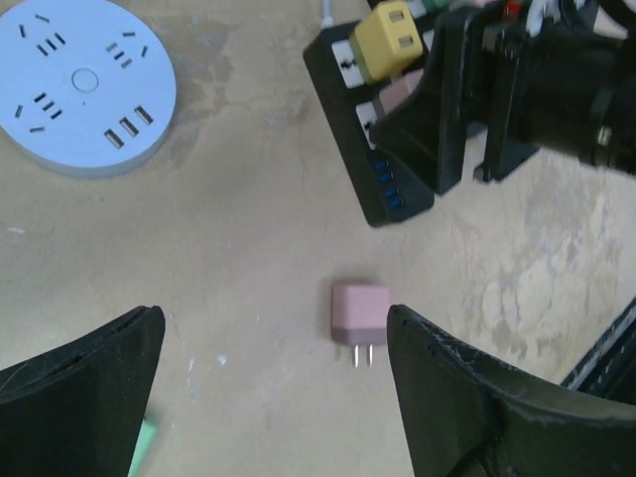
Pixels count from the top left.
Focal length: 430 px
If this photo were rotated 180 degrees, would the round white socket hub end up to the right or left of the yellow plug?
Right
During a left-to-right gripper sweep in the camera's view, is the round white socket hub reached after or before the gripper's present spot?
Before
